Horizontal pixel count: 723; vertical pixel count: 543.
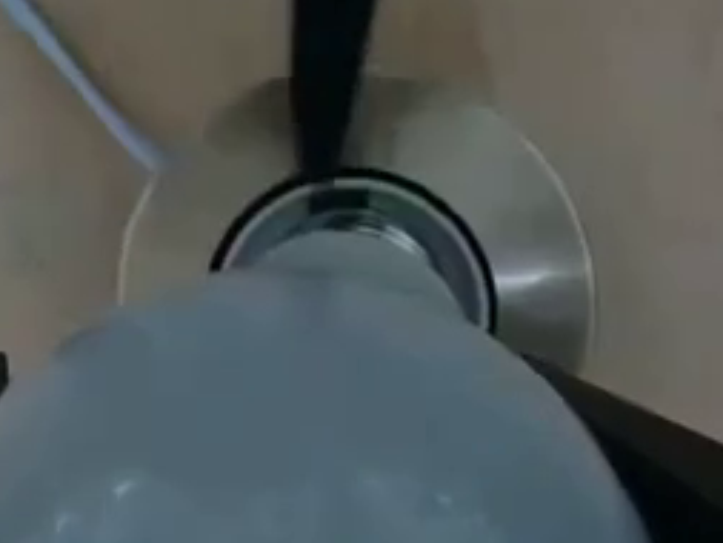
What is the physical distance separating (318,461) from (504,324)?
13.3 cm

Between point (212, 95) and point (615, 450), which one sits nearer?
point (615, 450)

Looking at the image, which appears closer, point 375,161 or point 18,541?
point 18,541

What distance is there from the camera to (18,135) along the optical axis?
20.2 cm

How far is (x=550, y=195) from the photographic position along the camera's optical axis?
7.86 inches

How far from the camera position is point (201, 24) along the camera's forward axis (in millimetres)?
203

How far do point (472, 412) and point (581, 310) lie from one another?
12.9cm

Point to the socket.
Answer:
(352, 235)

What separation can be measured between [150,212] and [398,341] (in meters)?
0.129

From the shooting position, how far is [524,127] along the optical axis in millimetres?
205

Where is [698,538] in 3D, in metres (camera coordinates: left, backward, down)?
(-0.025, -0.078, 0.020)

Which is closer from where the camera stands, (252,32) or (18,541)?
(18,541)

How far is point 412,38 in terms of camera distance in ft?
0.673

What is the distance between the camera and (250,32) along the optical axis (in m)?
0.203

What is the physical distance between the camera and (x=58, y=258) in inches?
7.94

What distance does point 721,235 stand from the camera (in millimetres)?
206

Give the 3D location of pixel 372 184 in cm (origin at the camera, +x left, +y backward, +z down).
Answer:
(-0.2, -19.7, -1.8)

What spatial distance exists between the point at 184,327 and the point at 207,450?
0.012 meters

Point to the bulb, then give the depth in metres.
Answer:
[295,541], 0.068 metres
